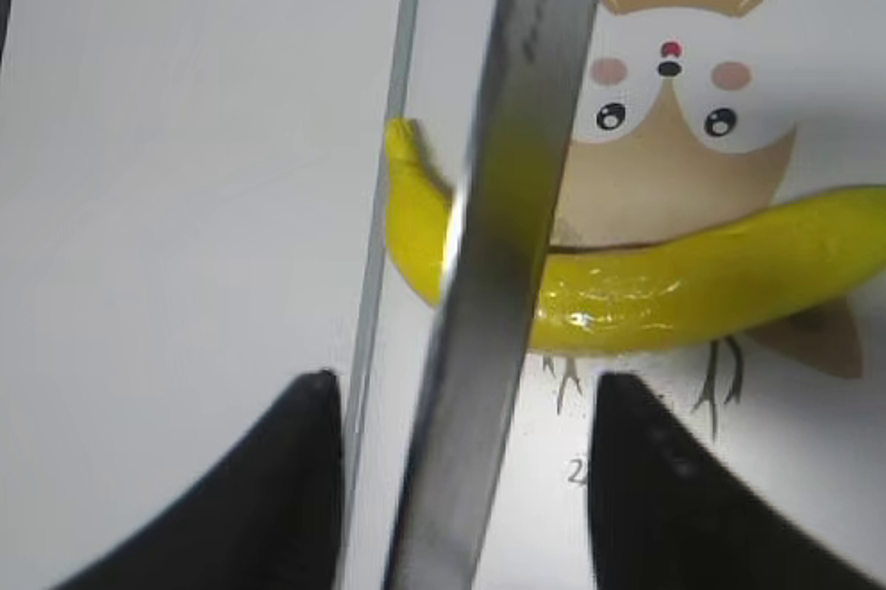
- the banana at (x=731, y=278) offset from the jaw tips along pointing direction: 143mm
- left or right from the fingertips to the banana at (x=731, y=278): right
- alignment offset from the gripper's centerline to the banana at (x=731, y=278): right by 83mm; down by 42mm
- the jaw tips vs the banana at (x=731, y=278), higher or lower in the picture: lower
